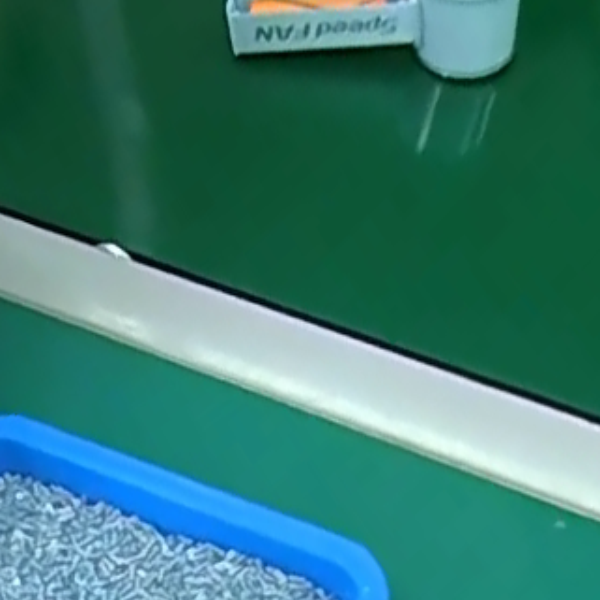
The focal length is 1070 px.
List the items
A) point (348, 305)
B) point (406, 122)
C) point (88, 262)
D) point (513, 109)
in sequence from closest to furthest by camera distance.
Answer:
point (88, 262) → point (406, 122) → point (513, 109) → point (348, 305)

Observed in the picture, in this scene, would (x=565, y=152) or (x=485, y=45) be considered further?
(x=565, y=152)

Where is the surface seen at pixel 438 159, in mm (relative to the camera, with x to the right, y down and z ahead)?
(83, -84, 645)

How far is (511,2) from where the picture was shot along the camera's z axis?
0.544 metres

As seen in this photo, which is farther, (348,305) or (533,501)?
(348,305)

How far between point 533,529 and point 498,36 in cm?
26.8

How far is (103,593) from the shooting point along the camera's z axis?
0.385m

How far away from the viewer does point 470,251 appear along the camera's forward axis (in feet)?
2.424

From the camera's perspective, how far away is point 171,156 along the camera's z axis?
0.774 meters

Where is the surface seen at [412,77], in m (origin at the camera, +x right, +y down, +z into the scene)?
(0.062, -0.123, 0.596)

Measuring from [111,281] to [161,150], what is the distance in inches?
11.74

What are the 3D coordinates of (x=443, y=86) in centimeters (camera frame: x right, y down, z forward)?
(8.0, -11.9, 60.0)

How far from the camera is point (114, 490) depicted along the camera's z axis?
40.2cm

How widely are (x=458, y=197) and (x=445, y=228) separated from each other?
0.023 meters

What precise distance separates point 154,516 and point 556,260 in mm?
450

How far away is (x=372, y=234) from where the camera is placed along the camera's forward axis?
721 mm

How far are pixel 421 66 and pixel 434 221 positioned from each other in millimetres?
147

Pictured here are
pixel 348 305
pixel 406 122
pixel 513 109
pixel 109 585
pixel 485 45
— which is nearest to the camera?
pixel 109 585

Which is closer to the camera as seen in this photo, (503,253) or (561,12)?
(561,12)

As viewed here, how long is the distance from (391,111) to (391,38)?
65 millimetres

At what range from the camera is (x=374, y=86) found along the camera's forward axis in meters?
0.609

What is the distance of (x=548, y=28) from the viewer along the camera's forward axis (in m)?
0.677

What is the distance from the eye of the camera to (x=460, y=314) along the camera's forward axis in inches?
30.08
